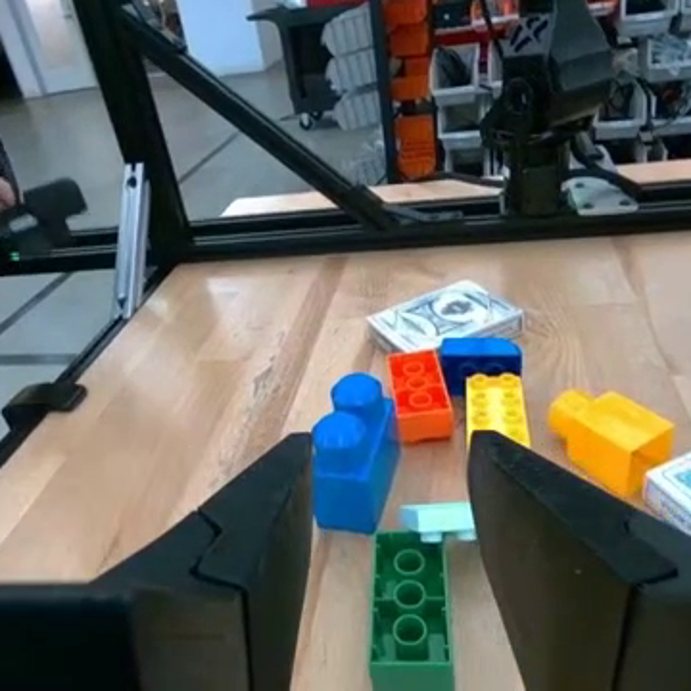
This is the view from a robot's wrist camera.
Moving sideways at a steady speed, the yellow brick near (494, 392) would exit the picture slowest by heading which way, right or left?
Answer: left
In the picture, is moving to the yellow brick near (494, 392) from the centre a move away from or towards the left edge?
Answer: away from
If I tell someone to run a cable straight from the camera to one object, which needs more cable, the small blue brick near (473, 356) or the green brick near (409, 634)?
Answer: the small blue brick
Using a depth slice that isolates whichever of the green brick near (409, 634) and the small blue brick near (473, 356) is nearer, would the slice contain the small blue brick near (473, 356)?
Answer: no
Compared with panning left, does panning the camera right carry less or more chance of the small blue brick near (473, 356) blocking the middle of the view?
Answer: more
